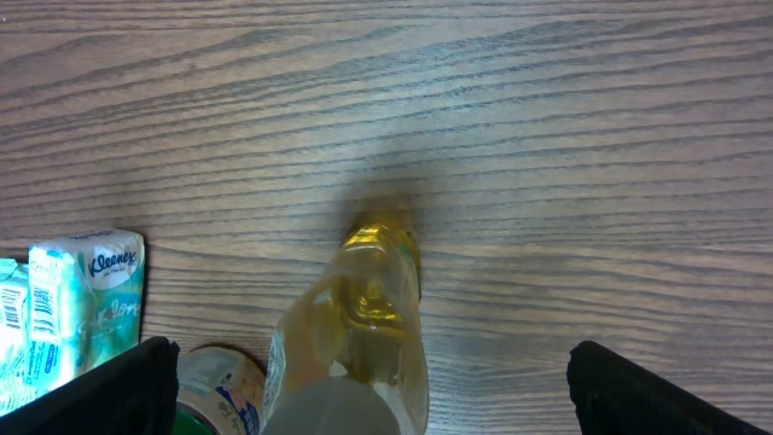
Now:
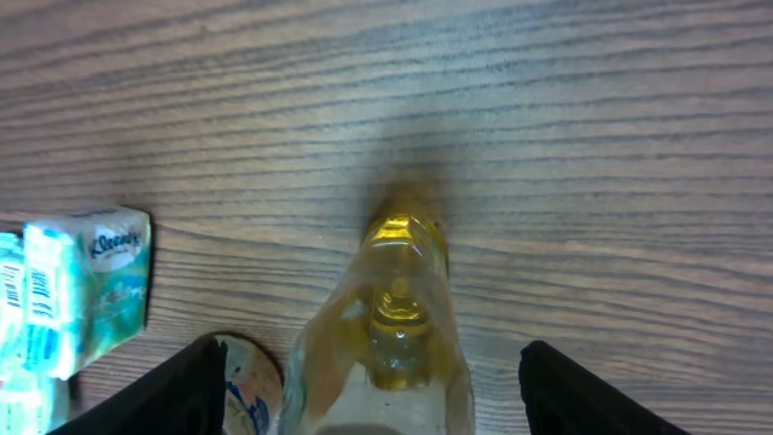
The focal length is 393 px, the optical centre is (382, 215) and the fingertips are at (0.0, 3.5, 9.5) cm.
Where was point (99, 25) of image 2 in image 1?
[98, 65]
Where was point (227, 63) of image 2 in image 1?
[215, 96]
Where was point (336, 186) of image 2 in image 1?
[316, 203]
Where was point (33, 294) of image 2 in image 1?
[35, 311]
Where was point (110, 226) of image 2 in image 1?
[108, 246]
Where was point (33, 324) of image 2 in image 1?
[35, 340]
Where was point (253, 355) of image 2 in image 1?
[243, 364]
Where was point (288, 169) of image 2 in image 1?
[271, 189]
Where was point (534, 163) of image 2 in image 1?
[493, 175]
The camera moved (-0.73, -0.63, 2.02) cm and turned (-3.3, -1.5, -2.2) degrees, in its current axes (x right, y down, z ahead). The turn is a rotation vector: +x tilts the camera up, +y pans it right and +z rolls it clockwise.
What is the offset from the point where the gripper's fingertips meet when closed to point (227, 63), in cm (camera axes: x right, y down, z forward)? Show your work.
In image 1: (215, 96)
Lens distortion: small
Corrected for the turn = (215, 96) rotated by (3.3, 1.5, 2.2) degrees = (229, 66)
Disparity in y = 66 − 63 = 3 px, too small to triangulate
Depth by eye ≈ 19.8 cm
Right of the camera = (x − centre x) × depth ÷ focal length = (227 − 382) × 19.8 ÷ 393 = -7.8 cm
Down from the camera = (y − centre y) × depth ÷ focal length = (63 − 215) × 19.8 ÷ 393 = -7.7 cm
From the fingertips = (right, down, depth) − fingertips = (-7.8, -7.7, 19.8) − (0.0, 3.5, 9.5) = (-7.8, -11.2, 10.3) cm
Between the fingers? no
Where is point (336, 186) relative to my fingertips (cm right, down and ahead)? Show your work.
In image 1: (316, 203)
Lens distortion: small
Corrected for the turn = (316, 203) rotated by (3.3, 1.5, 2.2) degrees = (327, 178)
Disparity in x = 327 − 336 = -9 px, too small to triangulate
Depth by eye ≈ 20.4 cm
Right of the camera = (x − centre x) × depth ÷ focal length = (336 − 382) × 20.4 ÷ 393 = -2.4 cm
Down from the camera = (y − centre y) × depth ÷ focal length = (186 − 215) × 20.4 ÷ 393 = -1.5 cm
From the fingertips = (right, down, depth) − fingertips = (-2.4, -1.5, 20.4) − (0.0, 3.5, 9.5) = (-2.4, -5.0, 10.9) cm
Between the fingers? no
